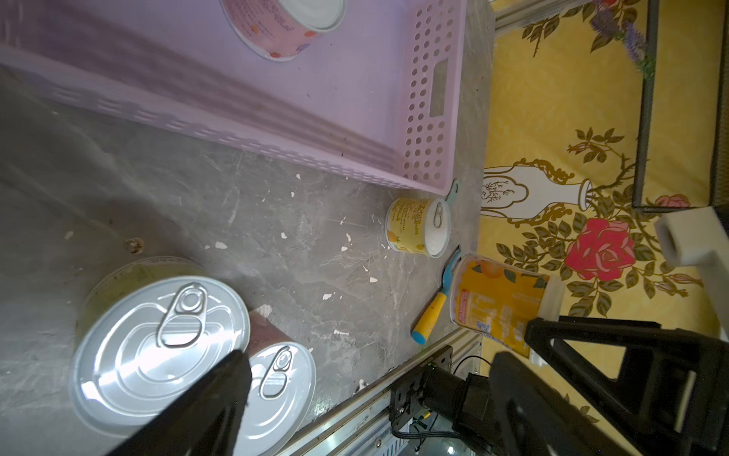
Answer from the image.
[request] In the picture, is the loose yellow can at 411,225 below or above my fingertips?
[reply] above
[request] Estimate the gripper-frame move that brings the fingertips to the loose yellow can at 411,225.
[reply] 58 millimeters to the right, 64 millimeters down, 228 millimeters forward
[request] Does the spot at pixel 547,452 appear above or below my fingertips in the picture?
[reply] below
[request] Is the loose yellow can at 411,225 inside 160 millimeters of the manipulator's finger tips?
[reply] no
